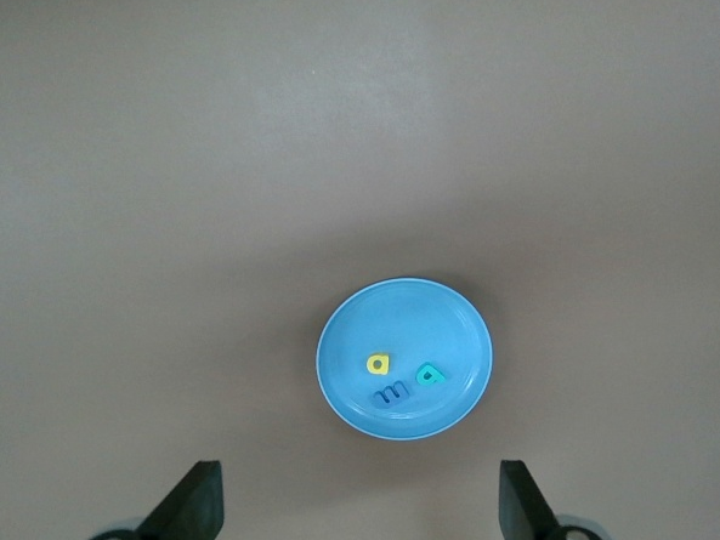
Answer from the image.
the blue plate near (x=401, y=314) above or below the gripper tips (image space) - above
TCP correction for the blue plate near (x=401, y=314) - 2 centimetres right, then 0 centimetres up
